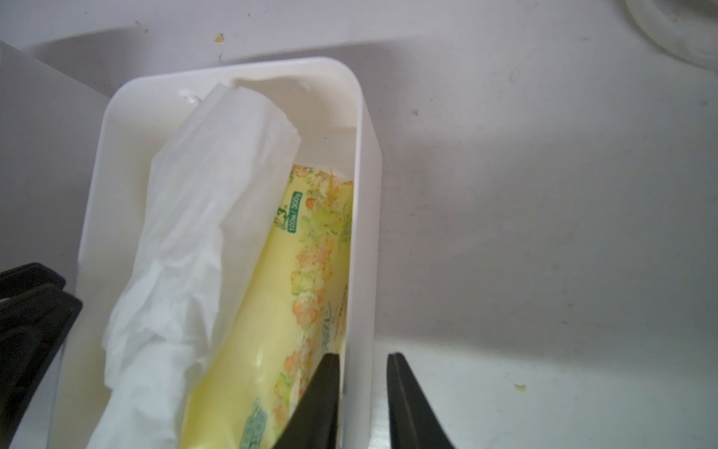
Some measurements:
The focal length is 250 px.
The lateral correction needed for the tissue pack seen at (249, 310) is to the left.
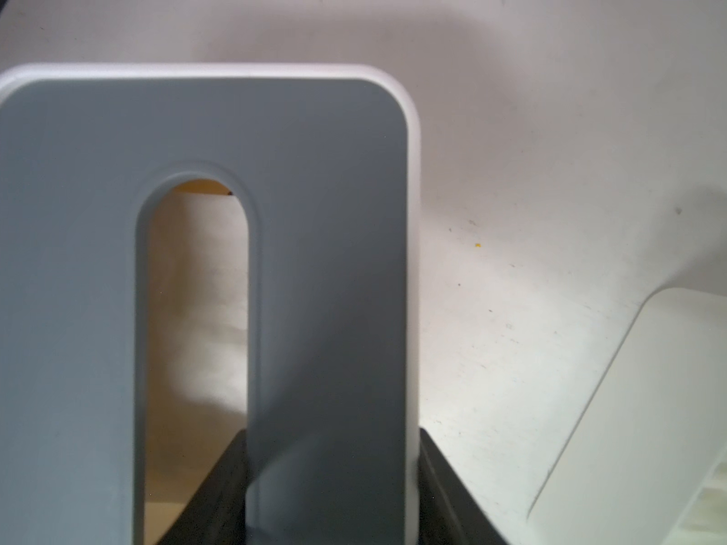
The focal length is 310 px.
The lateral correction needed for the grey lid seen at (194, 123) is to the left.
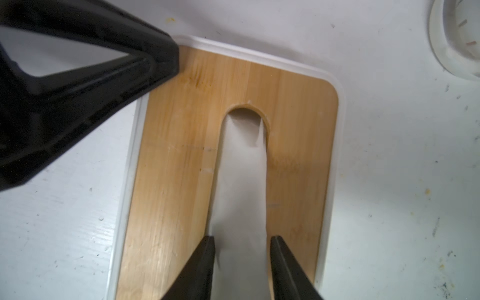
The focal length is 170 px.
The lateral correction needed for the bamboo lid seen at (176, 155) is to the left.
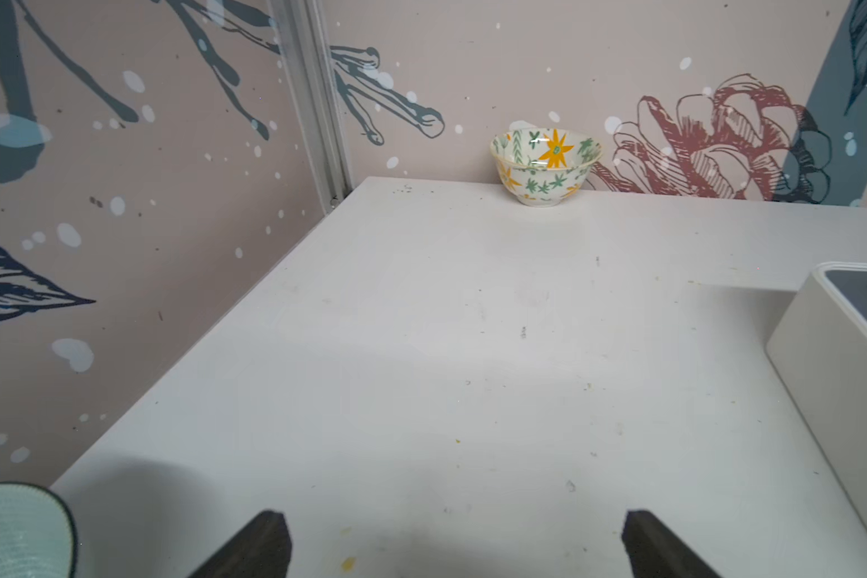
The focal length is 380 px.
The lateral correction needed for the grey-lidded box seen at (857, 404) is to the right.
